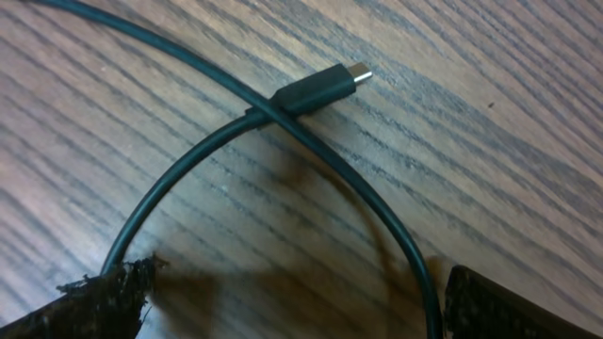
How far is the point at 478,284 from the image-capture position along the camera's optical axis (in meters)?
0.080

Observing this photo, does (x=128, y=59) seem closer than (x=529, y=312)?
No

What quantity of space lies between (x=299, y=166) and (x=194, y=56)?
5.0cm

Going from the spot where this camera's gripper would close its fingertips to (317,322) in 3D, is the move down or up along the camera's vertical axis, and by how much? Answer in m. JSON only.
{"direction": "down", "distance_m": 0.017}

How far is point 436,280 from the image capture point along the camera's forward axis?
10.3cm

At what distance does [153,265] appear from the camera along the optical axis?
0.101 metres

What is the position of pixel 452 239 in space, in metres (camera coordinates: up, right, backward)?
(-0.024, 0.052, -0.103)

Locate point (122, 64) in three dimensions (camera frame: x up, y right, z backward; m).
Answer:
(0.034, -0.059, -0.101)

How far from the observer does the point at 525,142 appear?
0.337ft

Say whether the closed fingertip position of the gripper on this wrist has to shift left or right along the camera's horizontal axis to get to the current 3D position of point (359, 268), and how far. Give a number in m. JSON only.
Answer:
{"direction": "right", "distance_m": 0.021}

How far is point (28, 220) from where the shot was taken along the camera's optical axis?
10.1 centimetres

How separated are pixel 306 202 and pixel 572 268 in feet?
0.308

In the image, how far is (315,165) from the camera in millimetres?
102

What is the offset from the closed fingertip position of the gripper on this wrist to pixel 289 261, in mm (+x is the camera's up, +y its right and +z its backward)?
(4, -3, -8)

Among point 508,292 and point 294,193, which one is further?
point 294,193

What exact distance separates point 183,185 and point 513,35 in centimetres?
12.2

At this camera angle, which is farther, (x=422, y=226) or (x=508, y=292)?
(x=422, y=226)

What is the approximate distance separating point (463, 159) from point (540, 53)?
4.5 centimetres

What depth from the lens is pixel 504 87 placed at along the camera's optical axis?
102 mm

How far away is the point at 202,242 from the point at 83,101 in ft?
0.202

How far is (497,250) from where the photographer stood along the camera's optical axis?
4.07 inches

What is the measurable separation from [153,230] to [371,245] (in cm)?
7.3

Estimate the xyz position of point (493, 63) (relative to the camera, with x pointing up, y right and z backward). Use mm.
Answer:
(35, 66, -102)

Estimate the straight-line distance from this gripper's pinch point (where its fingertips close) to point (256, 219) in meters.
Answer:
0.024

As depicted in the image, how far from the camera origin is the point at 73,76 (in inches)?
3.97
